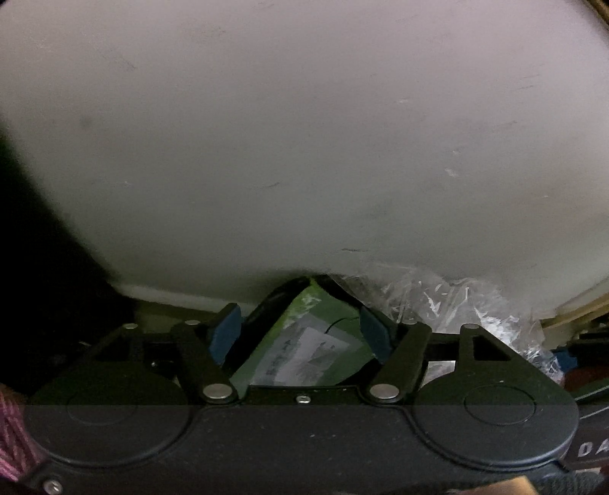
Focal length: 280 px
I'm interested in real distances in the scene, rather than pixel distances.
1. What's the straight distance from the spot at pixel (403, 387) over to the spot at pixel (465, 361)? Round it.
2 cm or so.
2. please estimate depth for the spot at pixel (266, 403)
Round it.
Roughly 6 cm.
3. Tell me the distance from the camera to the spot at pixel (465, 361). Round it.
Approximately 7 cm.
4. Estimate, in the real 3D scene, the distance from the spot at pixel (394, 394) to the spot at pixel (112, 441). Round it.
Just about 6 cm.
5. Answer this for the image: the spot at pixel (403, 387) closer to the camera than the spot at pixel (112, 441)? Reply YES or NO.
NO
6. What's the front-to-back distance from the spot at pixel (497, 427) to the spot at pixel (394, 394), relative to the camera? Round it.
2 cm.
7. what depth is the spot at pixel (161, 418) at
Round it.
That's 5 cm.
